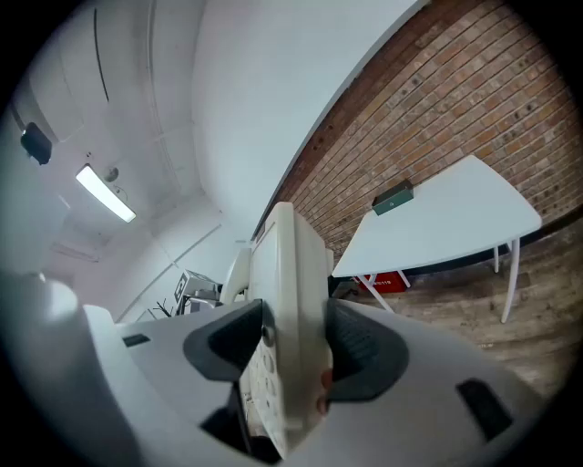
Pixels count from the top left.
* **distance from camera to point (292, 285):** 0.08 m.
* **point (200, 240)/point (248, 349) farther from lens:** Point (200, 240).
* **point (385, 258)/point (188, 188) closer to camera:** Point (385, 258).
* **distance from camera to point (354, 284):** 1.55 m.
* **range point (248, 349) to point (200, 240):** 3.10 m.
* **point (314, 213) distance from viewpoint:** 1.36 m.
